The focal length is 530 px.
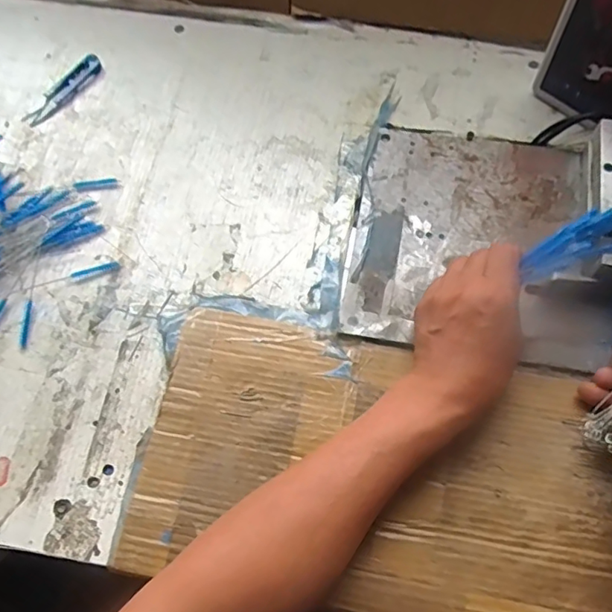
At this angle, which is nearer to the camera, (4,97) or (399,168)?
(399,168)

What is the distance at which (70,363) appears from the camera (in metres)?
0.461

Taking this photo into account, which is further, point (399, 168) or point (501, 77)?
point (501, 77)

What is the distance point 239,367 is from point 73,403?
0.143 m

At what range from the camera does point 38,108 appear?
1.973ft

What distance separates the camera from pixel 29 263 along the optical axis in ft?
1.646

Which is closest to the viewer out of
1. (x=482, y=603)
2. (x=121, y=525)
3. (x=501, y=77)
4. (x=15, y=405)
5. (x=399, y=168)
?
(x=482, y=603)

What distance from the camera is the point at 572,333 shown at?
1.439ft

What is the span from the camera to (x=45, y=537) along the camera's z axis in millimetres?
396

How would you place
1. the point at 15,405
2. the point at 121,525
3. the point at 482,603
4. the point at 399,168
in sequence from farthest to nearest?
the point at 399,168, the point at 15,405, the point at 121,525, the point at 482,603

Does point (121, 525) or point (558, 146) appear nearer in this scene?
point (121, 525)

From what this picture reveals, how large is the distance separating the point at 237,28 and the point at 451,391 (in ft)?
1.645

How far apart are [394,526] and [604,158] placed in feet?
1.188

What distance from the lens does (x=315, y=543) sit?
330mm

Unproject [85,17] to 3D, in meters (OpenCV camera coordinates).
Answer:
(-0.255, -0.330, 0.664)

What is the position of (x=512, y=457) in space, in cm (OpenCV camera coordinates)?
(16.3, 12.0, 40.1)

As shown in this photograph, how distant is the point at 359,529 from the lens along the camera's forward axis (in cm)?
34.8

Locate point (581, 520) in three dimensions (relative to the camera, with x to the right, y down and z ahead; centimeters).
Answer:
(20.8, 16.2, 37.8)

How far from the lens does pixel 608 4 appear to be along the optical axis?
0.466 m

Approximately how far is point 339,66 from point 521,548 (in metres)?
0.510

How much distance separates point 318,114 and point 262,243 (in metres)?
0.164

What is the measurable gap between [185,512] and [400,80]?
489 mm

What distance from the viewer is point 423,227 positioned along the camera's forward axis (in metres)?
0.495
